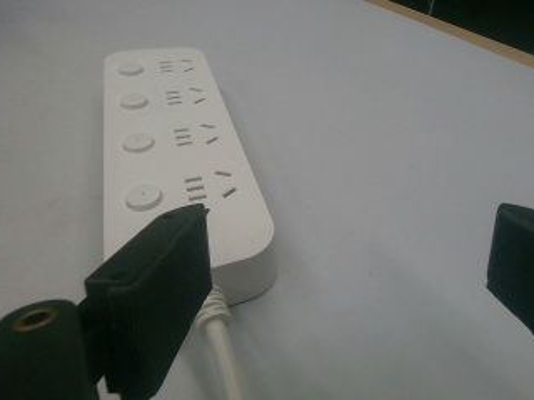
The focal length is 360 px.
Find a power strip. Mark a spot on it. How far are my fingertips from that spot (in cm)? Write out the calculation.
Where the fingertips would meet: at (336, 220), depth: about 11.2 cm
Power strip: at (177, 164), depth: about 18.1 cm
Forward = object depth - fingertip depth = 18.1 - 11.2 = 6.9 cm
Right of the fingertips: about -7.4 cm
Down from the fingertips: about -2.4 cm
Total distance = sqrt(forward^2 + right^2 + down^2) = sqrt(6.9^2 + (-7.4)^2 + (-2.4)^2) = 10.4 cm
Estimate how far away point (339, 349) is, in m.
0.15
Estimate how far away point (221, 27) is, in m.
0.39
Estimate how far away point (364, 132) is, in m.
0.27
